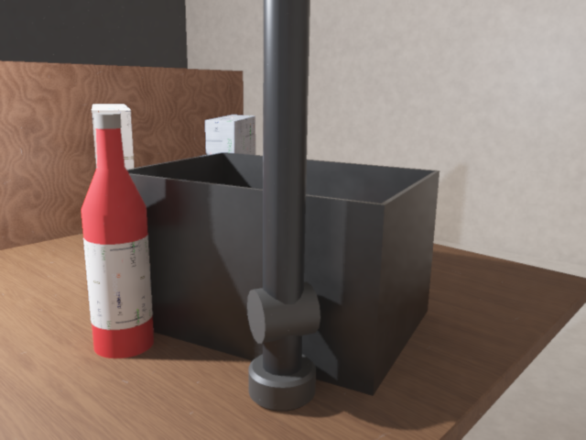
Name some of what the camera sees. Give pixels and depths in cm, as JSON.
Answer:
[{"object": "bottle", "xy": [116, 250], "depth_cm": 62.1}]

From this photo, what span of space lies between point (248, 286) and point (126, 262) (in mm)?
150

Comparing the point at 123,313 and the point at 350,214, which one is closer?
the point at 350,214

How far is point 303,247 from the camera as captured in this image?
0.537 meters

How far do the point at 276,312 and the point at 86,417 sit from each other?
0.743 ft

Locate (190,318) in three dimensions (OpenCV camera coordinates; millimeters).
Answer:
(-135, 130, 687)

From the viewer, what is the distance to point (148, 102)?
4.194ft

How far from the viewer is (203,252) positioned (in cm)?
65.3

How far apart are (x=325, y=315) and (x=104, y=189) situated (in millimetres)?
297

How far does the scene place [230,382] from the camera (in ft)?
1.990

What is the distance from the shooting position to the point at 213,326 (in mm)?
672

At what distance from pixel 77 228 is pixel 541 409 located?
175.0 centimetres

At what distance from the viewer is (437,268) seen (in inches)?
39.37

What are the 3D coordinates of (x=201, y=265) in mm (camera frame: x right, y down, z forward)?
(-115, 57, 659)

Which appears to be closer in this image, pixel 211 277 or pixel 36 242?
pixel 211 277

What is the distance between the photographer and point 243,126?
986mm

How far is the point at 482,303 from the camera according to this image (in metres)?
0.838

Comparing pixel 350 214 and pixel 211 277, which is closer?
pixel 350 214
